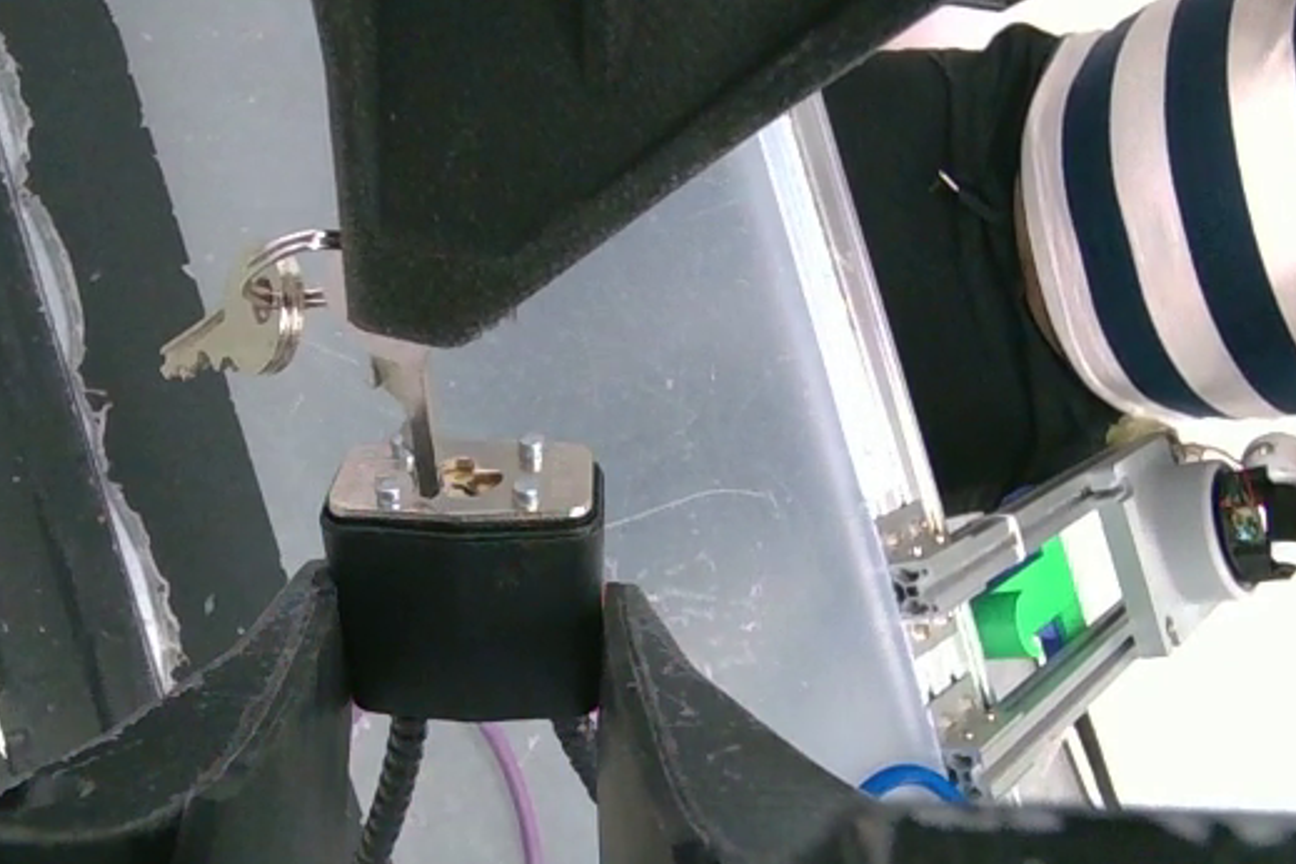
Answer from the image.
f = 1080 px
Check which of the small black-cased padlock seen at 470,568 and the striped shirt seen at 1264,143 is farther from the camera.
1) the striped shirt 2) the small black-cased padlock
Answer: 1
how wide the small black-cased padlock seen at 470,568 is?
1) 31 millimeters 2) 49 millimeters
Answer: 1
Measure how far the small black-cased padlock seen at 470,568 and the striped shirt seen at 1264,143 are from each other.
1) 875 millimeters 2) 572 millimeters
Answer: 1
